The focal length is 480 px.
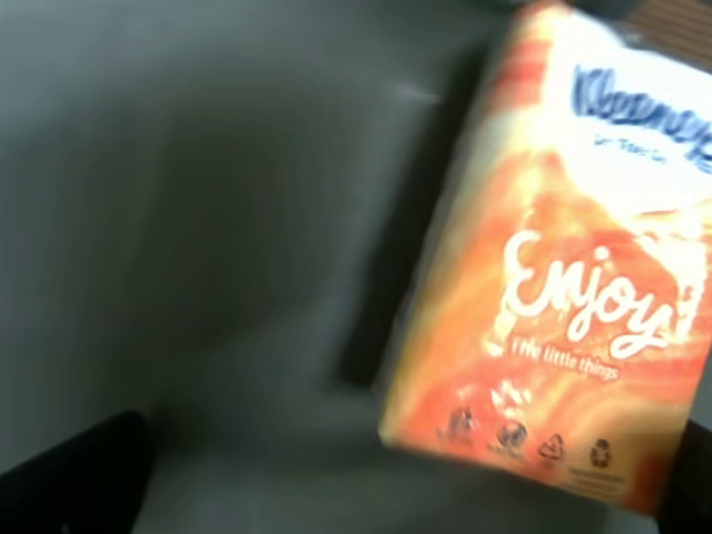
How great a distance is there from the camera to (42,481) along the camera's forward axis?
0.072 m

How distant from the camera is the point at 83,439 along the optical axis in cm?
8.3

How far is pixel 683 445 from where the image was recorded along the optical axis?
0.074 m

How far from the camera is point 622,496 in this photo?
72mm

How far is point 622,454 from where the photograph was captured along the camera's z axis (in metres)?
0.072
